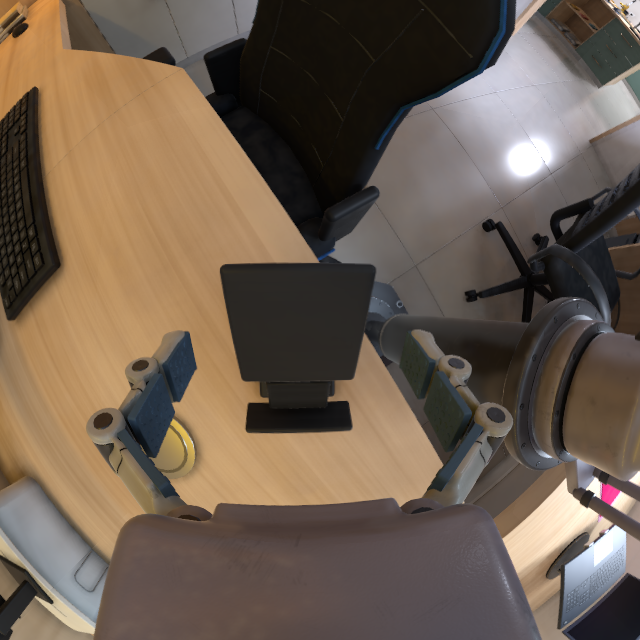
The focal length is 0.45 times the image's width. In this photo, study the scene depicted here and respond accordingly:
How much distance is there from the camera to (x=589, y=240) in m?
0.475

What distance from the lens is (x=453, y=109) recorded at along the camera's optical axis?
1083mm

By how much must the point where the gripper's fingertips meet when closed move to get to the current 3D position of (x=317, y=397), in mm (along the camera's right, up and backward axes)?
(9, -36, -43)

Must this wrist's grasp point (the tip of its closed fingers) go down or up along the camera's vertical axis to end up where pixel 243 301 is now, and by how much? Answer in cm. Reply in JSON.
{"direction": "up", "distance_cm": 2.3}

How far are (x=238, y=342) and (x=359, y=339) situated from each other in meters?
0.064

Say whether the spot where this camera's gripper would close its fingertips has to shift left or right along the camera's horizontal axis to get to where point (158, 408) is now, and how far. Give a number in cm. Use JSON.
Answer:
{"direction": "left", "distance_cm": 5.0}

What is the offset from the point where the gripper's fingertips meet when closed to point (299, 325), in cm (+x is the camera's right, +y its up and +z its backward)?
(0.1, 1.2, -0.1)

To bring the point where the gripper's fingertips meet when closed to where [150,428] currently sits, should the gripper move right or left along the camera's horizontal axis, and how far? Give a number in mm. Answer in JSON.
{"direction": "left", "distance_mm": 50}

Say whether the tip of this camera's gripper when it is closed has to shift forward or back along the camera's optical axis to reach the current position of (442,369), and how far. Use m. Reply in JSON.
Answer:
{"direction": "back", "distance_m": 0.030}

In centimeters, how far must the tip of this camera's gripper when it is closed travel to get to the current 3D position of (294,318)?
1.6

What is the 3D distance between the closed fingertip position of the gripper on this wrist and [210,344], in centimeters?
16.9

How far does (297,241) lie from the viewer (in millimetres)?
278

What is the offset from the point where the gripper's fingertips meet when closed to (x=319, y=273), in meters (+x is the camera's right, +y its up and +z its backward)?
(0.010, 0.035, 0.018)

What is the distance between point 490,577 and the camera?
0.028 meters

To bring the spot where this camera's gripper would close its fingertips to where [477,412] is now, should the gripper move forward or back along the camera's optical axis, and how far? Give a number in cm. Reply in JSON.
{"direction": "back", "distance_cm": 5.4}

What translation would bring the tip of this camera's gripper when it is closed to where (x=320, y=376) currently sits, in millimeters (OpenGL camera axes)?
(11, -19, -28)

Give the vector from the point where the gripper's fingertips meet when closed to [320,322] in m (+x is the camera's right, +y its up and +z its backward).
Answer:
(0.011, 0.013, -0.001)

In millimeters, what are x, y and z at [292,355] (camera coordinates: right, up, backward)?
(-15, -19, -153)

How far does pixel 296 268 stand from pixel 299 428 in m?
0.109

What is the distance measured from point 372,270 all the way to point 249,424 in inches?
4.98
